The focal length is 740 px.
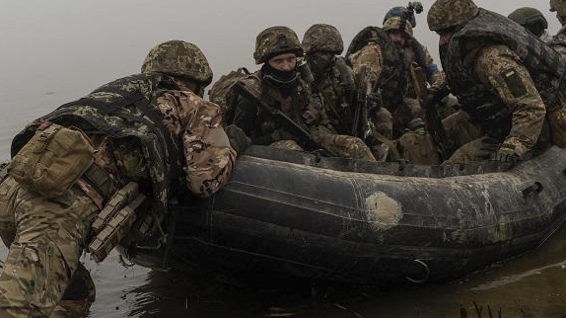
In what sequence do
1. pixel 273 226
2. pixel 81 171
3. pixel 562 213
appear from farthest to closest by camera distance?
pixel 562 213, pixel 273 226, pixel 81 171

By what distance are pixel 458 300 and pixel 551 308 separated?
0.60 m

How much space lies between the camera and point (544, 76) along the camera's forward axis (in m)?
5.93

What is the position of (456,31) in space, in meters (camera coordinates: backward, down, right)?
(-5.92, -1.04, 1.40)

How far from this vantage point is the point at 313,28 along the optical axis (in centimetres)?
683

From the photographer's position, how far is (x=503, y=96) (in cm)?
568

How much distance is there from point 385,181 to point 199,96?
4.38 ft

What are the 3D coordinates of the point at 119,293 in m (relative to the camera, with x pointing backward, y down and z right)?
(-5.68, 1.03, -1.24)

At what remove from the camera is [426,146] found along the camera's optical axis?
6.78 m

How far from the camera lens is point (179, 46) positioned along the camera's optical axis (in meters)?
4.52

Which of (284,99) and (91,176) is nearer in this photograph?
(91,176)

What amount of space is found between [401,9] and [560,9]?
1785 millimetres

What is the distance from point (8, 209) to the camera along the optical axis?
3.96 meters

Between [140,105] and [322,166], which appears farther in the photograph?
[322,166]

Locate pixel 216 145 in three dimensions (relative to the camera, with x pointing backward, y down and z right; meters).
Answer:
(-4.26, -0.08, -0.38)

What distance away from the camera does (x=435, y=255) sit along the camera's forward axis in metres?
4.84

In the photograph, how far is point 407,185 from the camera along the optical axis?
4.89 meters

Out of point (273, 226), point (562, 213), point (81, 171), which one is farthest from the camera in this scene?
point (562, 213)

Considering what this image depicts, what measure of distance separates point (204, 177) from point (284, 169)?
0.64 m

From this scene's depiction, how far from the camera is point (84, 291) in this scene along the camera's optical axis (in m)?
4.28

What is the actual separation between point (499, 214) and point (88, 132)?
2.89m

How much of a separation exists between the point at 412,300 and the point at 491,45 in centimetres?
215

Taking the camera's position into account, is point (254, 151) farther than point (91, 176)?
Yes
